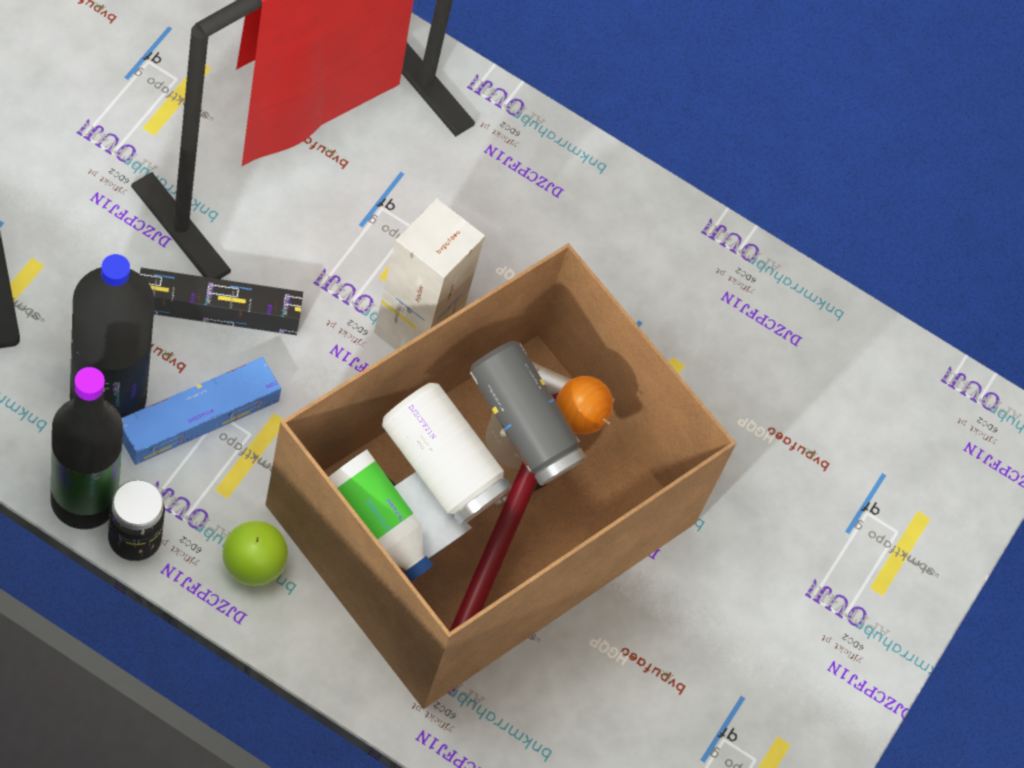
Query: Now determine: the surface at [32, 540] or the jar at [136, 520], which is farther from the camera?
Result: Looks like the surface at [32, 540].
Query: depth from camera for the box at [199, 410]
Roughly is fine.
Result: Maybe 3.3 metres.
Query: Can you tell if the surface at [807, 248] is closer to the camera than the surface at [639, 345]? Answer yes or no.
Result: no
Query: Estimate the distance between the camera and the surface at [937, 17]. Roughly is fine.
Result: The camera is 4.8 metres from the surface at [937, 17].
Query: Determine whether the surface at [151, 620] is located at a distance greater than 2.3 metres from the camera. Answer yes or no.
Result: yes
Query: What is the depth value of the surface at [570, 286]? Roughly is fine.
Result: Looks like 3.3 metres.
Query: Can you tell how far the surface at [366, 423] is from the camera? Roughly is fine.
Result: The depth is 3.3 metres.
